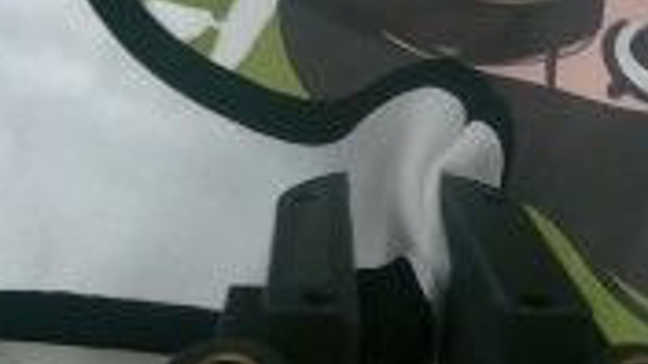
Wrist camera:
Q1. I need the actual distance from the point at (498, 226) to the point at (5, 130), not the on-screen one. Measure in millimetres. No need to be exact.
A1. 113 mm

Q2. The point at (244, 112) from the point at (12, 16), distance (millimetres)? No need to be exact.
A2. 61 mm

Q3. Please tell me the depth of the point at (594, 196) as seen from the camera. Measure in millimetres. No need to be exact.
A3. 136 mm

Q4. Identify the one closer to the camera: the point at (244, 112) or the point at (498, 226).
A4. the point at (498, 226)

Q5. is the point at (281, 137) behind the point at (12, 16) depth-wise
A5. no

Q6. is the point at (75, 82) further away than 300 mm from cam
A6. no

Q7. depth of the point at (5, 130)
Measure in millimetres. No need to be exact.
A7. 162 mm

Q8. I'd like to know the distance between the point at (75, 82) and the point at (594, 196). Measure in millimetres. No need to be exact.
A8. 104 mm

